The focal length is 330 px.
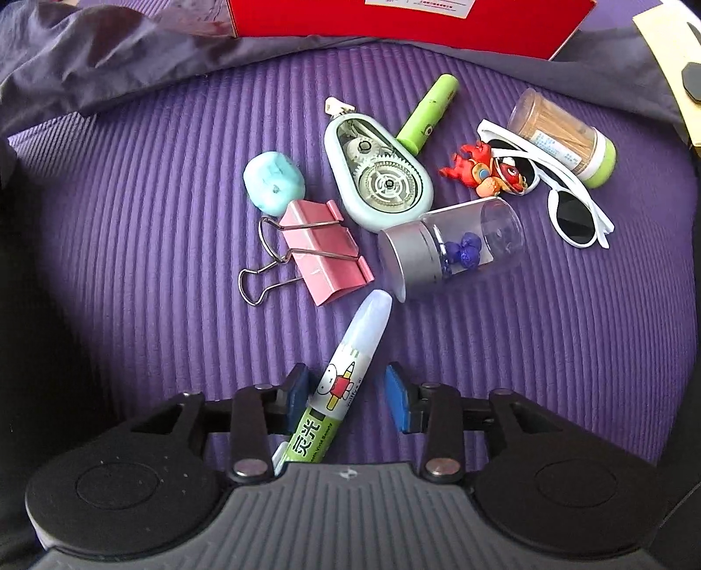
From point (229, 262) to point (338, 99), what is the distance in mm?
132

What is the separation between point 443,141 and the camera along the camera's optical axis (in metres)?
0.197

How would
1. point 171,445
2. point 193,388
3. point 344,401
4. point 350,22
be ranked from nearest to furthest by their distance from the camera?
point 171,445
point 344,401
point 193,388
point 350,22

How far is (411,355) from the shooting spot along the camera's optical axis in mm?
171

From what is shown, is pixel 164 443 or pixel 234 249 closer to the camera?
pixel 164 443

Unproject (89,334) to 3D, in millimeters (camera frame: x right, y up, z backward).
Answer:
(-165, -28, -160)

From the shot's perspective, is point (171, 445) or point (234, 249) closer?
point (171, 445)

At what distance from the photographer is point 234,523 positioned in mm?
43

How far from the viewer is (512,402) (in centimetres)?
8.6

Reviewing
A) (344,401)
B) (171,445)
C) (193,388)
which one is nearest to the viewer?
(171,445)

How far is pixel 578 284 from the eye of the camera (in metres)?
0.185

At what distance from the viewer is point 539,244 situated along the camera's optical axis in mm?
188

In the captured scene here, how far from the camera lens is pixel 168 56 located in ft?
0.537

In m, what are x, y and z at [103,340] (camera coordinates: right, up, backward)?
(-0.152, -0.031, -0.161)

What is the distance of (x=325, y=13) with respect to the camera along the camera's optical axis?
0.585 feet

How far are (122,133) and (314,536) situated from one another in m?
0.274

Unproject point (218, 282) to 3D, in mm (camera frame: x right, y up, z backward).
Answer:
(-71, 5, -172)

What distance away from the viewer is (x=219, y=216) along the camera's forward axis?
17.8 cm

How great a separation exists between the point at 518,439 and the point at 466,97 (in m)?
0.236

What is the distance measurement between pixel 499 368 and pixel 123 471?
183 mm

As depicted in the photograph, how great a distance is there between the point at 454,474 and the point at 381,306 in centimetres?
10.7

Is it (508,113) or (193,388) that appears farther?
(508,113)

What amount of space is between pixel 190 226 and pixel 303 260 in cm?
7.7
